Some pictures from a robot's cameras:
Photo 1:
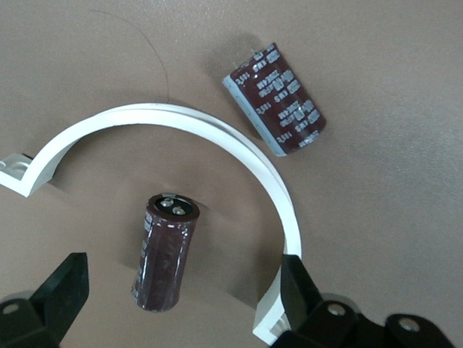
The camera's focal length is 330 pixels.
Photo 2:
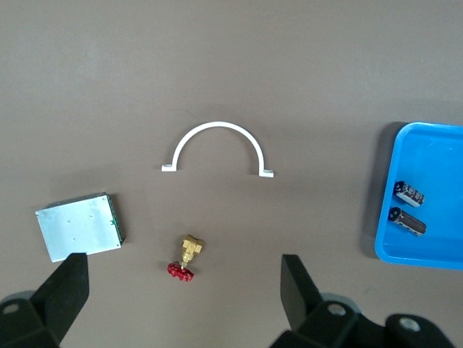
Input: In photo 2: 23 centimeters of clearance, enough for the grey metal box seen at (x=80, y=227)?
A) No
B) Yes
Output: B) Yes
